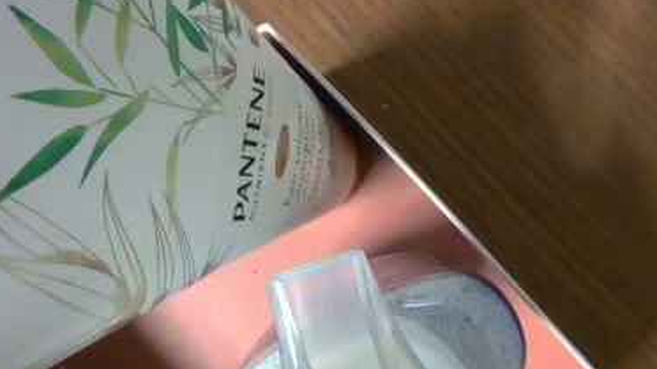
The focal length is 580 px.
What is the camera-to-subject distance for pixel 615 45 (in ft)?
0.805

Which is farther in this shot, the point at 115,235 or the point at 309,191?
the point at 309,191

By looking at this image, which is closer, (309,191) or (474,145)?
(309,191)

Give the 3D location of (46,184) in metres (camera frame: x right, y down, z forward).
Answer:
(-0.036, 0.000, 0.079)

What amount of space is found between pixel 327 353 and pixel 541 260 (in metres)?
0.187

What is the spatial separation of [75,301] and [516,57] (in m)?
0.219

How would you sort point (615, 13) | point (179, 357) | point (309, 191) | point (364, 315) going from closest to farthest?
point (364, 315)
point (309, 191)
point (615, 13)
point (179, 357)

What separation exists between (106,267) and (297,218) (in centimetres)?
8.1

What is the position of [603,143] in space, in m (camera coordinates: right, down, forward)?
(0.124, -0.019, 0.246)

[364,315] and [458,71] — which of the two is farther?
[458,71]

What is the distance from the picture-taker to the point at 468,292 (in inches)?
5.92

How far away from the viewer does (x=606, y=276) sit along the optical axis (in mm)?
245

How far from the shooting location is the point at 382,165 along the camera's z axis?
0.262m

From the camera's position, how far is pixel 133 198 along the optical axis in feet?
0.306

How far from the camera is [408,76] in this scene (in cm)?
26.0

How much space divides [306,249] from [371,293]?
0.567 ft

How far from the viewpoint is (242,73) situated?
0.116 m

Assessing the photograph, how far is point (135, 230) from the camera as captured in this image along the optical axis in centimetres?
9.4

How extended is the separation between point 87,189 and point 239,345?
0.204 meters

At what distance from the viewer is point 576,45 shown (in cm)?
24.8

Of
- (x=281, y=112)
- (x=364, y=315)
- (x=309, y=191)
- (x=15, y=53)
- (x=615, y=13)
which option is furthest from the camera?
(x=615, y=13)

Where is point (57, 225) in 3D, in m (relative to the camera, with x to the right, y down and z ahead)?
(-0.036, 0.006, 0.082)

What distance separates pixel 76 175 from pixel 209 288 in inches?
7.90
